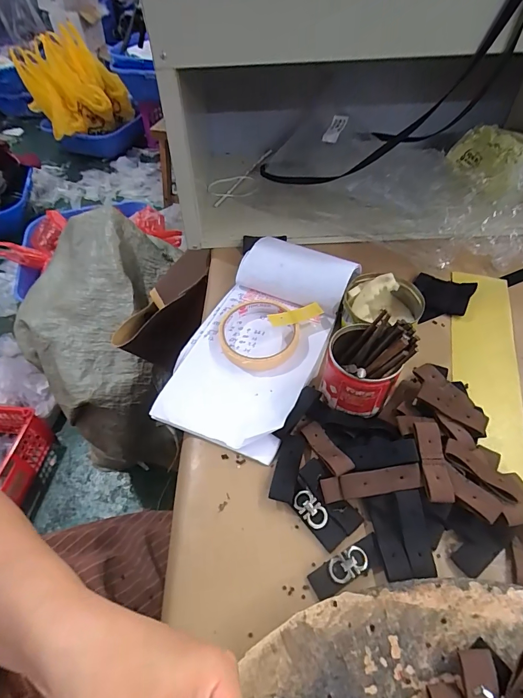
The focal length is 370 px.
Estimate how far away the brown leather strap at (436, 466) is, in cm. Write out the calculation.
Endpoints: (422, 418), (443, 503)
True span ~ 7.0 cm
Span in pixels = sqrt((443 - 422)**2 + (503 - 418)**2) = 88 px
Distance from the camera = focal length * true span / span in pixels = 370 * 7.0 / 88 = 29.4 cm
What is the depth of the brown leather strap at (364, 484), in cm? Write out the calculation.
Endpoints: (321, 491), (420, 475)
True span ~ 8.1 cm
Span in pixels = sqrt((420 - 321)**2 + (491 - 475)**2) = 100 px
Distance from the camera = focal length * true span / span in pixels = 370 * 8.1 / 100 = 30.0 cm
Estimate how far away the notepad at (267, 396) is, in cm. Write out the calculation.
Endpoints: (303, 247), (208, 441)
True span ~ 22.9 cm
Span in pixels = sqrt((303 - 208)**2 + (441 - 247)**2) = 216 px
Distance from the camera = focal length * true span / span in pixels = 370 * 22.9 / 216 = 39.2 cm
